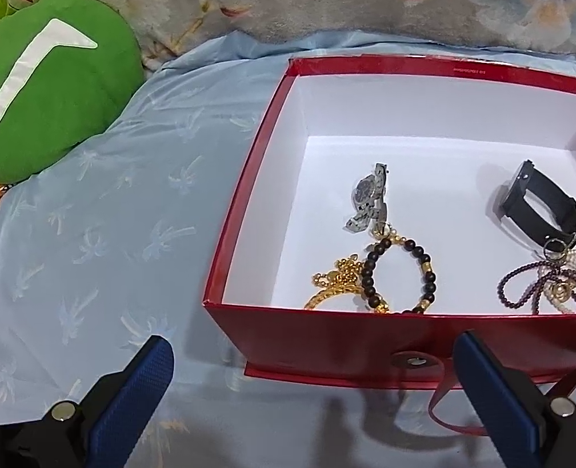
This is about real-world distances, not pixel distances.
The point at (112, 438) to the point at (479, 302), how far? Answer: Best guess: 22.6cm.
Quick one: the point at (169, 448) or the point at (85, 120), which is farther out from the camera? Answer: The point at (85, 120).
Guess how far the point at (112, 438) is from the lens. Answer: The point at (112, 438) sits about 6.8cm away.
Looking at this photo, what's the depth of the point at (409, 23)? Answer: Roughly 40.7cm.
